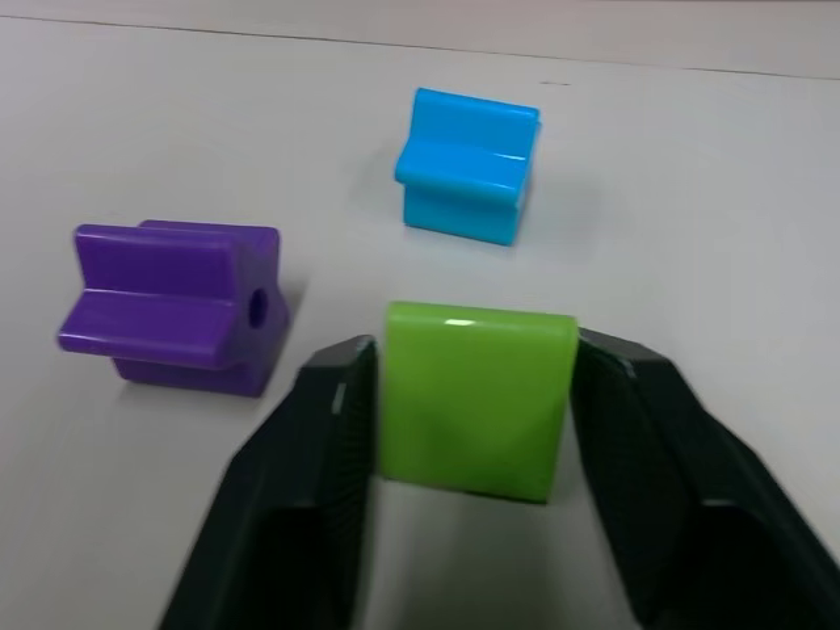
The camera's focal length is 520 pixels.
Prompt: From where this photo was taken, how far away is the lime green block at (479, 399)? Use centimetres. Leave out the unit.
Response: 8.1

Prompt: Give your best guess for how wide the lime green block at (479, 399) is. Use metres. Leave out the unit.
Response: 0.029

